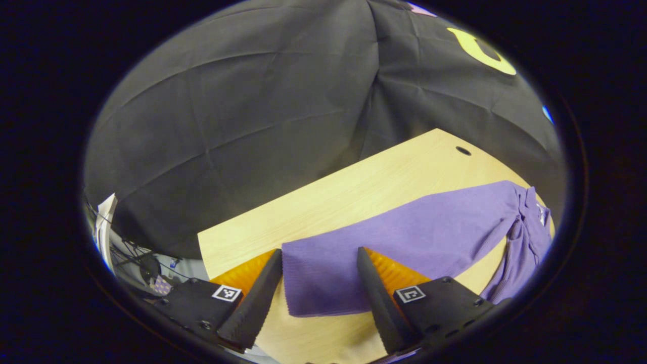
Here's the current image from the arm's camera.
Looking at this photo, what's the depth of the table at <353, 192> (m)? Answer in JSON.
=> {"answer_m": 0.226}
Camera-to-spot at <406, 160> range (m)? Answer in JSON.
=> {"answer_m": 0.300}
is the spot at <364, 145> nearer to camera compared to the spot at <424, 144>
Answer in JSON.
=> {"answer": false}
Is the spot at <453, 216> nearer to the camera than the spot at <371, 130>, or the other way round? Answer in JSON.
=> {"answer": "spot at <453, 216>"}
